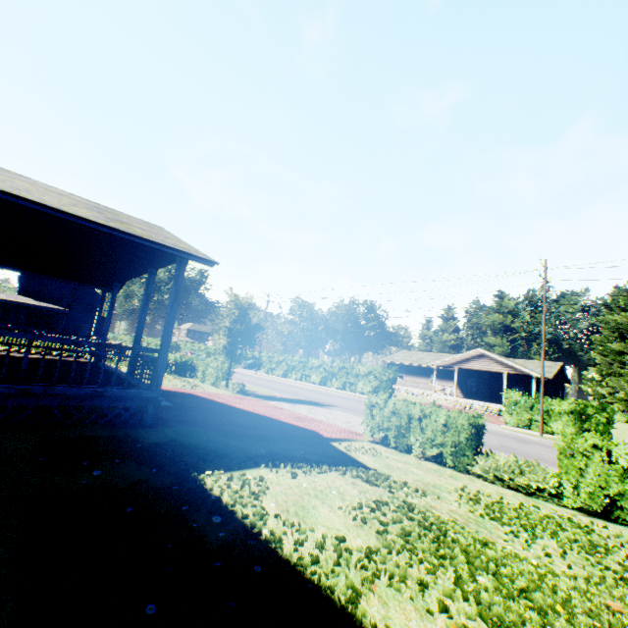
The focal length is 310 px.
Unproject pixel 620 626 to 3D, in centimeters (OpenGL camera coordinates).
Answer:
(297, -302, -304)

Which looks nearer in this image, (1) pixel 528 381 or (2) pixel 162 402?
(2) pixel 162 402

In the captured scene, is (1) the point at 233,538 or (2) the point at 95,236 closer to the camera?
(1) the point at 233,538

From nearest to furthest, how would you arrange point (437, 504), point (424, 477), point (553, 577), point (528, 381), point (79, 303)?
point (553, 577) → point (437, 504) → point (424, 477) → point (528, 381) → point (79, 303)

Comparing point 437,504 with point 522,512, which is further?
point 522,512

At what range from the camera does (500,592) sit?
3.04 metres

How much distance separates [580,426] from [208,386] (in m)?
25.1

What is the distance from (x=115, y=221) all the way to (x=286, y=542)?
798 cm

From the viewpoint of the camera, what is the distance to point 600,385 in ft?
198

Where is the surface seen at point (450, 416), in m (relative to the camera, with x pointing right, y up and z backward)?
(4.48, -3.35, -10.27)

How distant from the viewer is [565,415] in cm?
2127

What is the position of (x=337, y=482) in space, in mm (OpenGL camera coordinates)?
(409, -2983, -5566)

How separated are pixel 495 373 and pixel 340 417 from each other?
29.1 metres

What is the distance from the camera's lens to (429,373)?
143 feet

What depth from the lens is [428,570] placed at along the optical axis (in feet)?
10.7

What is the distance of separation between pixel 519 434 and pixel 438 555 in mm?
20818

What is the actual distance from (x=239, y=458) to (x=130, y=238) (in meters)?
5.17

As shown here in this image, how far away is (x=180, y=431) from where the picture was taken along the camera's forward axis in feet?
24.0

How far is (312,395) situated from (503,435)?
13.6m

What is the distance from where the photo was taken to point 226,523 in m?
3.70

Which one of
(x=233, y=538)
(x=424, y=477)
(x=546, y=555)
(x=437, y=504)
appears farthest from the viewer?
(x=424, y=477)

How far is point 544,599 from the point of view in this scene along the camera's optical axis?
3104 mm

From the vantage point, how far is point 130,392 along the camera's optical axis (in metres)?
7.14
